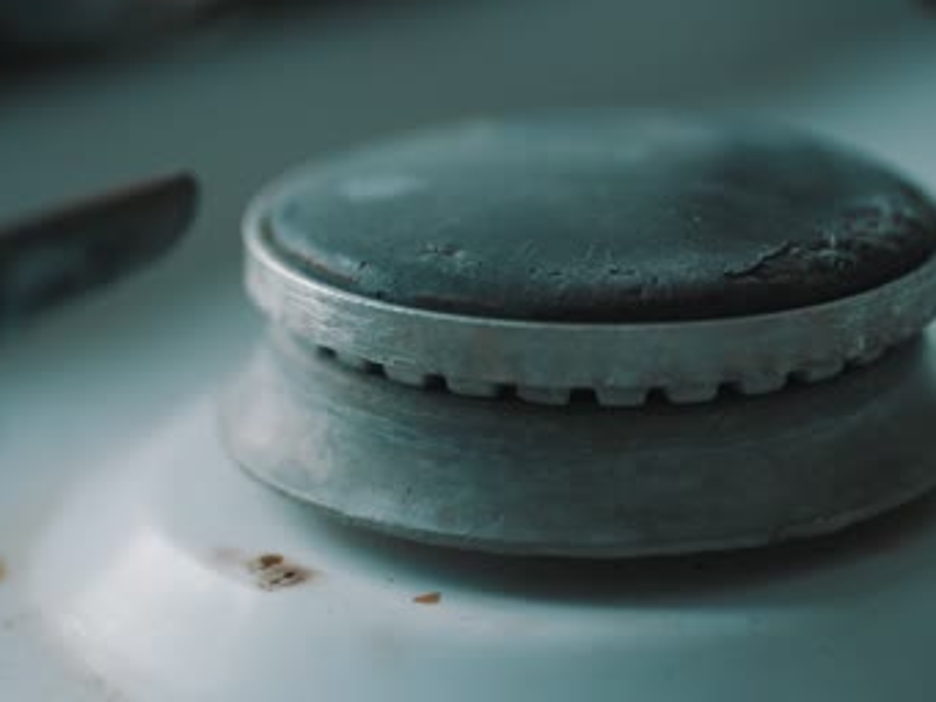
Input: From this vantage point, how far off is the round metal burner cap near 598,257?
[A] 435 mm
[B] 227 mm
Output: B
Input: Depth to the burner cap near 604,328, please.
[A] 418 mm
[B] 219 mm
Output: B
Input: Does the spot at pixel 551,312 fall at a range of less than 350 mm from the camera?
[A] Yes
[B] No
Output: A
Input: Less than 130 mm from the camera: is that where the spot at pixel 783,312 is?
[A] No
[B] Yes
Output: A
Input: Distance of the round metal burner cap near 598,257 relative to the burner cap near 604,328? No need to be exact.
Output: 11 mm
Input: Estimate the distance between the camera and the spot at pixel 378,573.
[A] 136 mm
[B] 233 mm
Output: B
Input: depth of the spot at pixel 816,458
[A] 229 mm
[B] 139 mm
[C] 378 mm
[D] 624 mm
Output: A
